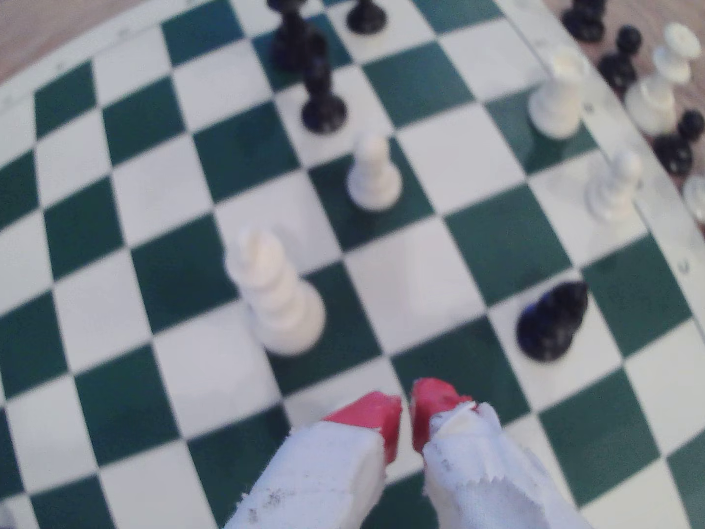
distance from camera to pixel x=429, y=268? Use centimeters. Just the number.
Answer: 20.2
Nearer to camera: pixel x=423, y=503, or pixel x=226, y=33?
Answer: pixel x=423, y=503
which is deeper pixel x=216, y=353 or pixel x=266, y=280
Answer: pixel x=216, y=353
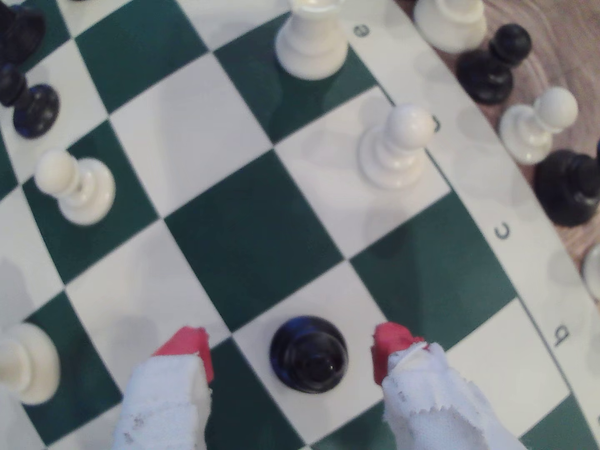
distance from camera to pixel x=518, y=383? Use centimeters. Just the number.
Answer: 13.0
